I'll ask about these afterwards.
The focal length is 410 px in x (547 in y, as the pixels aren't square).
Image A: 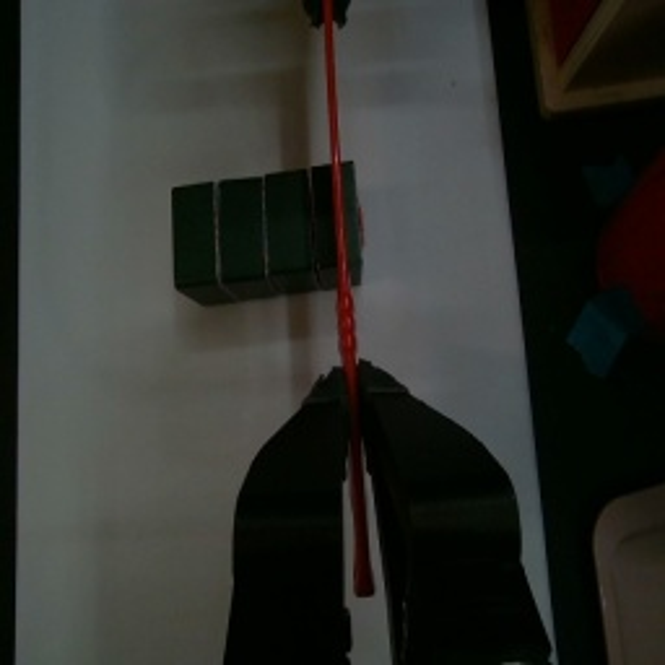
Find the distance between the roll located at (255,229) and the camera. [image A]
159 mm
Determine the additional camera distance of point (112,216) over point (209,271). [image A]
38 mm
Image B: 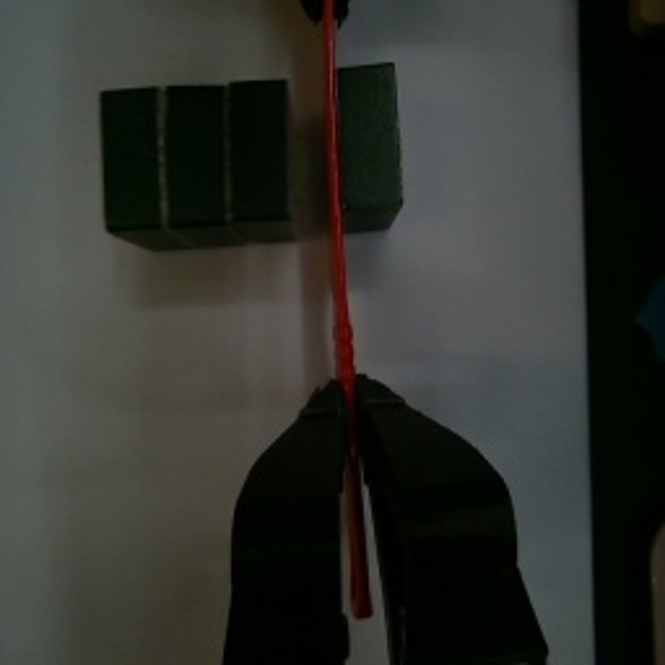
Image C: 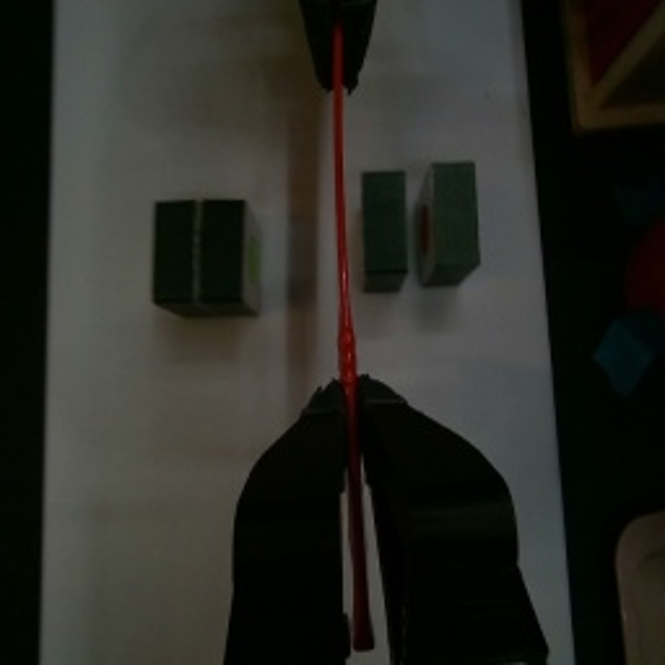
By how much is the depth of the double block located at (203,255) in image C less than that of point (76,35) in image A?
31 mm
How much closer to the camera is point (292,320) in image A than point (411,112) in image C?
31 mm
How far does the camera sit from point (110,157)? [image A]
199 mm
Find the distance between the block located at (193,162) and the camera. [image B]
108 mm
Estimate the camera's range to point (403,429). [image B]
94 mm
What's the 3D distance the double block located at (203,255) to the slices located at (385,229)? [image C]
79 mm
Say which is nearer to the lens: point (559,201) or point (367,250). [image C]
Point (367,250)
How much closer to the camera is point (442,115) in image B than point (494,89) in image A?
51 mm
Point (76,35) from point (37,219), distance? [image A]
74 mm
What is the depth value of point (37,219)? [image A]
197 mm
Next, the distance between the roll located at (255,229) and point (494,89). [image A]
128 mm
